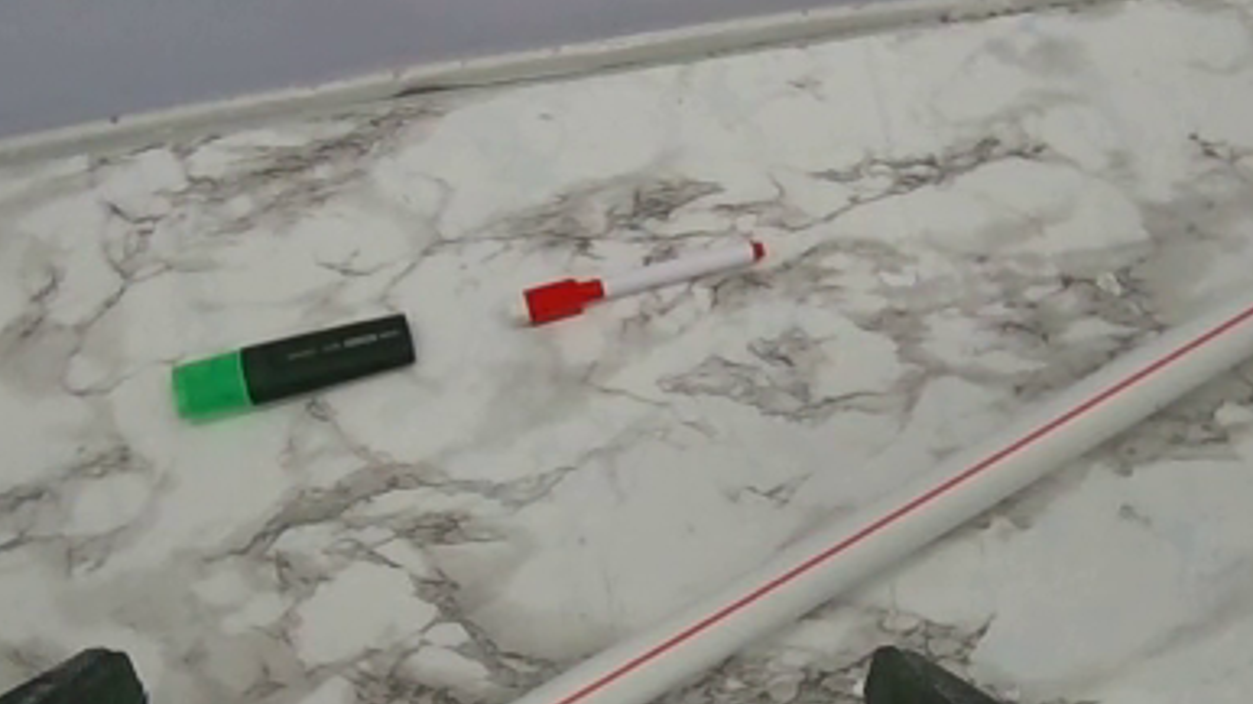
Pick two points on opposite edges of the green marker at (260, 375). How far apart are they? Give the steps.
Real size ~ 10.5 cm
Edges: (173, 397), (409, 338)
Apparent size = sqrt((409 - 173)**2 + (397 - 338)**2) = 243 px
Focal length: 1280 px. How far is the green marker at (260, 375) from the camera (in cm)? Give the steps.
Distance = focal length * real size / apparent size = 1280 * 10.5 / 243 = 55.3 cm
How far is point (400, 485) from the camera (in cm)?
53.5
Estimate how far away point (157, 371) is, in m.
0.569
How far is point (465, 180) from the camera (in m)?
0.585
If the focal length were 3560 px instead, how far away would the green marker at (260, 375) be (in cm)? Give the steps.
Distance = focal length * real size / apparent size = 3560 * 10.5 / 243 = 153.8 cm
